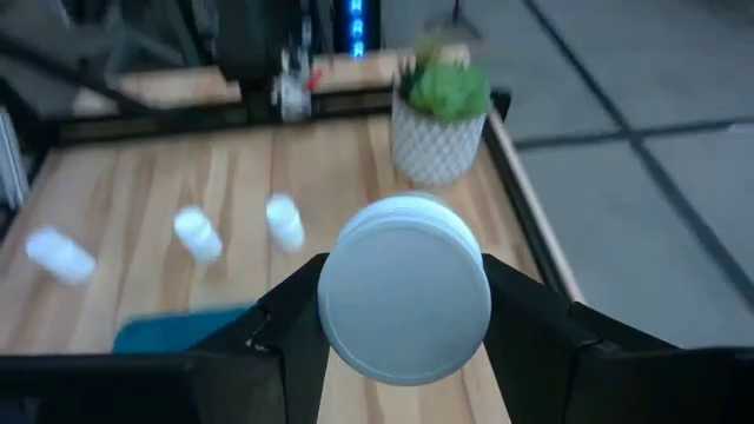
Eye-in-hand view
Q1. If x-coordinates increased from the right edge toward the left edge, would the green plant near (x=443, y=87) have a higher x-coordinate than the bottle near (x=192, y=225)?
A1. no

Q2. Scanning this photo from top to bottom, which of the green plant or the bottle near (x=192, y=225) do you reach last?
A2. the bottle

Q3. If I exchange the positions of the green plant and the bottle near (x=192, y=225), which way does the green plant travel in this photo, left or right?
A3. left

Q4. If the photo were read like a map with north at the top, which of the bottle near (x=192, y=225) or the green plant would be further north?
A4. the green plant

